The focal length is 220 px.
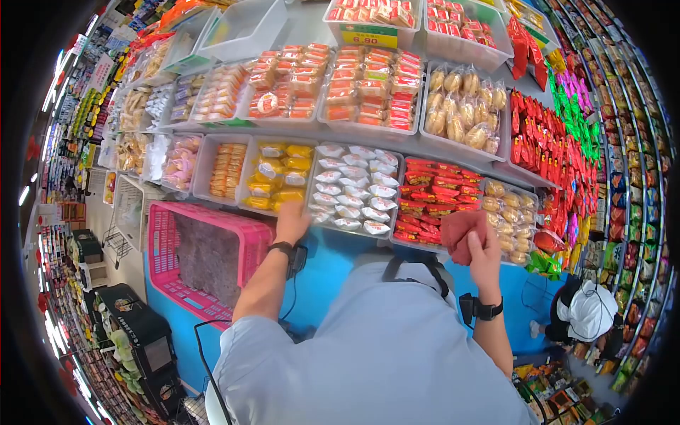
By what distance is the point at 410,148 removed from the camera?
2.417ft

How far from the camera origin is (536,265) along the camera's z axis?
2.018ft

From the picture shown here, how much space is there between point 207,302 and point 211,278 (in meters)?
0.113

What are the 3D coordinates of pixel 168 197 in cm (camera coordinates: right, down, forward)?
(-120.2, -12.0, 106.3)

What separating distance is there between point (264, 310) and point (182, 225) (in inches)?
29.55

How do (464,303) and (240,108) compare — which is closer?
(464,303)

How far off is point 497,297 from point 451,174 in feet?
1.441

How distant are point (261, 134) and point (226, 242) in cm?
46.3

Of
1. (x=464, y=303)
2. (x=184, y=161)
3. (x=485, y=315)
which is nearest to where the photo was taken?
(x=485, y=315)

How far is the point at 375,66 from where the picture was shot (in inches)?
21.61

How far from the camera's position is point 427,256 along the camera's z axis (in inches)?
49.95

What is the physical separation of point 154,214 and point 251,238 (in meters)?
0.574

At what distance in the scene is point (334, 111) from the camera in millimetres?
558

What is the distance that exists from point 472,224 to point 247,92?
0.806m

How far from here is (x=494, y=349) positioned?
30.7 cm

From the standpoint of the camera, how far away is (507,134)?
53.8 centimetres

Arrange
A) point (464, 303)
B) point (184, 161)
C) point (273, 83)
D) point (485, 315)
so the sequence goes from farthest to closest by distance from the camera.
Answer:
point (184, 161) > point (273, 83) > point (464, 303) > point (485, 315)

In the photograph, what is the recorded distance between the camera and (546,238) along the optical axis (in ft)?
2.008

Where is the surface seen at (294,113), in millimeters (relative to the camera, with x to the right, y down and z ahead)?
(-180, -326, 630)

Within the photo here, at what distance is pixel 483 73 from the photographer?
544 millimetres

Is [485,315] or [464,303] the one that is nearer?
[485,315]

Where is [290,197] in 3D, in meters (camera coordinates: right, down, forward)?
(-0.221, -0.065, 0.776)

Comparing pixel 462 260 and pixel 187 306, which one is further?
pixel 187 306
